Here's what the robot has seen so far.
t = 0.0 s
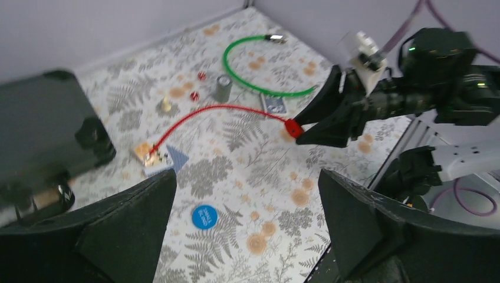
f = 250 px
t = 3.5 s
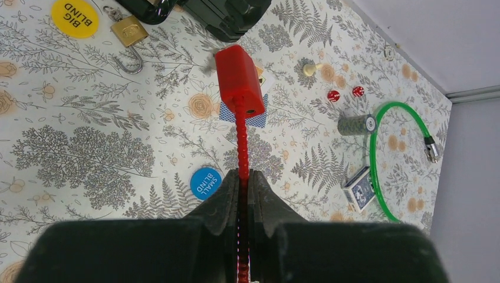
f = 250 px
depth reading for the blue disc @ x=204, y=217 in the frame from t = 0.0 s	51.0 cm
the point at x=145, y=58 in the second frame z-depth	36.0 cm
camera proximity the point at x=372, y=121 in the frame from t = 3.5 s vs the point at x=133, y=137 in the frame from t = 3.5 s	the point at x=133, y=137 in the frame from t = 3.5 s
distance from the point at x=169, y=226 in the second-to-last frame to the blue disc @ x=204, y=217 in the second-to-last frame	6.8 cm
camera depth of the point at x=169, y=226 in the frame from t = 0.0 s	49.1 cm
